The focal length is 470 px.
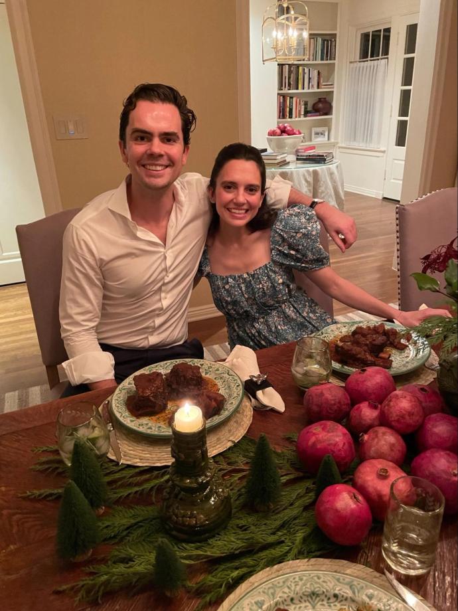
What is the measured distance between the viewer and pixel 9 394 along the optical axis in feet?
8.37

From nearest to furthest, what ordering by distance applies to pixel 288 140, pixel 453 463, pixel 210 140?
pixel 453 463
pixel 210 140
pixel 288 140

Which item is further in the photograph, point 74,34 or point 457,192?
point 74,34

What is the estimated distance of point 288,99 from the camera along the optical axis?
6602mm

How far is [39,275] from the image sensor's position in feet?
4.91

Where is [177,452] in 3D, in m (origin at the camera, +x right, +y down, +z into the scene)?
(-0.07, 0.21, 0.67)

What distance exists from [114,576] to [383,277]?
143 inches

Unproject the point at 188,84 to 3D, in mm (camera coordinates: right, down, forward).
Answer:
(-242, -1330, 2832)

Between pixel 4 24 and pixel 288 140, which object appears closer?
pixel 4 24

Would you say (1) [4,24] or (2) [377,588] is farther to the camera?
(1) [4,24]

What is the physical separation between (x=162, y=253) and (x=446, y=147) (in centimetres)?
305

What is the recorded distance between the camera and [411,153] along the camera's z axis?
12.4 ft

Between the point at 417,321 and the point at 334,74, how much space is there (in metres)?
6.64

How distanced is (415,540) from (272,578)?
201 mm

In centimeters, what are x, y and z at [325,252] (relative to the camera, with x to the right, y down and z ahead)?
(33, -18, 160)

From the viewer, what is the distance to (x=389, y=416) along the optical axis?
2.66 ft

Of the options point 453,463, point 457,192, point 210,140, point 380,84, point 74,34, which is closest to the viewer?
point 457,192

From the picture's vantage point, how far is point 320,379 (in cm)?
103

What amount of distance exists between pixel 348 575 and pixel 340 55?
746 centimetres

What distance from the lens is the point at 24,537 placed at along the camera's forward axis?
28.9 inches

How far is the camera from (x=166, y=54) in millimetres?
2729

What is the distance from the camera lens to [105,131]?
9.05ft

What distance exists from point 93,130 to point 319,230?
1774 millimetres
